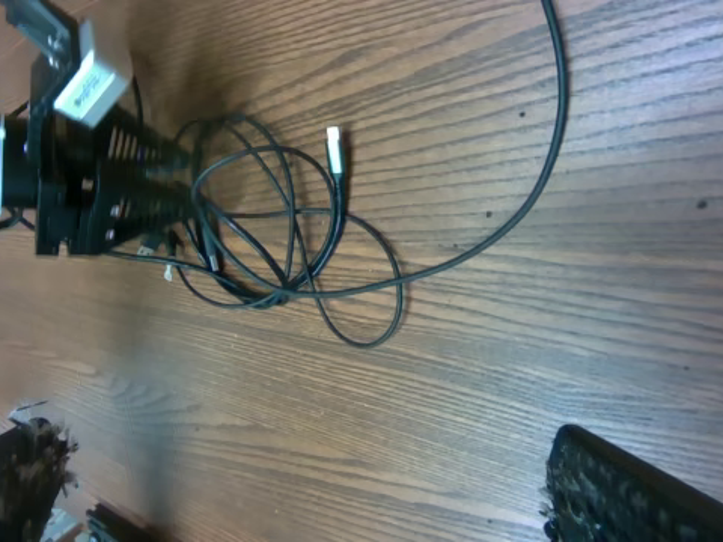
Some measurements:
closer to viewer pixel (163,447) vs pixel (443,139) - Pixel (443,139)
z offset pixel (231,455) from pixel (320,185) - 113 millimetres
pixel (464,473) depth (from camera) - 321 millimetres
pixel (512,399) observed depth - 294 millimetres
distance camera to pixel (705,485) - 253 millimetres
range pixel (443,139) to pixel (163,447) - 430 millimetres
estimated 3D distance, pixel (464,473) to pixel (705,485) - 124 millimetres
